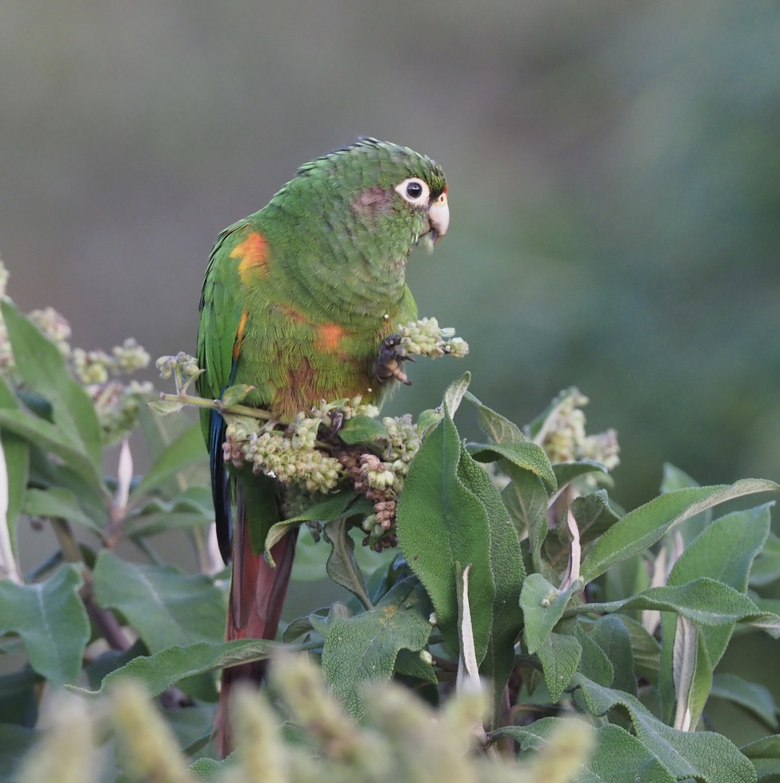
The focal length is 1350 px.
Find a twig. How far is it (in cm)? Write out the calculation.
Position in the image: (217, 406)
Edge pixels: (160, 395), (273, 416)
Size in the image = sqrt((273 - 160)^2 + (416 - 395)^2) = 115 px
Actual size ≈ 4.5 cm
Depth = focal length * actual size / size in the image = 1350 * 4.5 / 115 = 52.8 cm
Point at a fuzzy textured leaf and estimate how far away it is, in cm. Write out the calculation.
Position in the image: (500, 575)
Edge pixels: (463, 447), (496, 716)
Size in the image = sqrt((496 - 463)^2 + (716 - 447)^2) = 271 px
Actual size ≈ 9.1 cm
Depth = focal length * actual size / size in the image = 1350 * 9.1 / 271 = 45.3 cm
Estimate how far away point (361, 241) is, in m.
0.645
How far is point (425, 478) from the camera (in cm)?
45.1
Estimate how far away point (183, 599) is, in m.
0.591
